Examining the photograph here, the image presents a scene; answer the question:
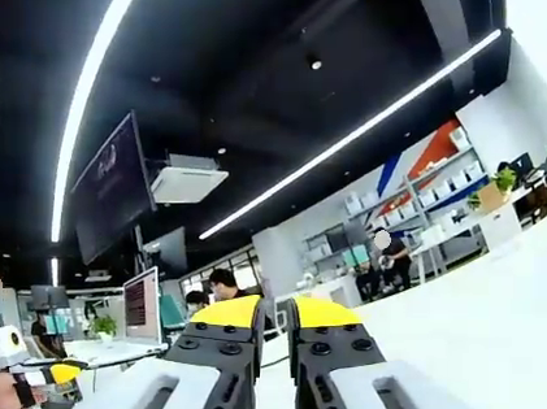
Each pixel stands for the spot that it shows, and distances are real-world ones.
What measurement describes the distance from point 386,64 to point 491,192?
1947 millimetres

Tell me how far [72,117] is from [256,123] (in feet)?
6.961

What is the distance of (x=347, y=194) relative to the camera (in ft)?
17.811

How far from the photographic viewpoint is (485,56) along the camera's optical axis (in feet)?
9.438

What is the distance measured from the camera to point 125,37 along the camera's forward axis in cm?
171.5

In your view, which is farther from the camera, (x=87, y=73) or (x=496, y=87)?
(x=496, y=87)

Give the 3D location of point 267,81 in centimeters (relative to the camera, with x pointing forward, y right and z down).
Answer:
(267.7, -7.2, -129.4)

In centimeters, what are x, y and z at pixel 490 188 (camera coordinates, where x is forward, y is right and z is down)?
(204.6, 210.1, -8.1)

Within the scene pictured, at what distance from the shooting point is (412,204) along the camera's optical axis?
14.644ft

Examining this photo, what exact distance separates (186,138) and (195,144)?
0.186 metres

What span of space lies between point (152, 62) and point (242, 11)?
926mm

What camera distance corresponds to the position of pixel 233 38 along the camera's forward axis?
6.840ft

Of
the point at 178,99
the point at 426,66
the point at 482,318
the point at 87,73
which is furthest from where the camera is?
the point at 426,66

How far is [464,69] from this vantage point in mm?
3111

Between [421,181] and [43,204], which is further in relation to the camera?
[421,181]

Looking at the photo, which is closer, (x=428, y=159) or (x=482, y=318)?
(x=482, y=318)

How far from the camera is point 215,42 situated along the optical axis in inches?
81.47

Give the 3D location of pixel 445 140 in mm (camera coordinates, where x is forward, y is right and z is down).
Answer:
(4134, 3090, -1065)

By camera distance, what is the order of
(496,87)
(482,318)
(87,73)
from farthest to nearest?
1. (496,87)
2. (87,73)
3. (482,318)

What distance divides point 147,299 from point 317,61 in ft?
8.676

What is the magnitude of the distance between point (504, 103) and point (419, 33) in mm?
2510

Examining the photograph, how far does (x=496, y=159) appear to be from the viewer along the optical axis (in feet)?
10.993

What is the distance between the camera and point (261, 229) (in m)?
5.959
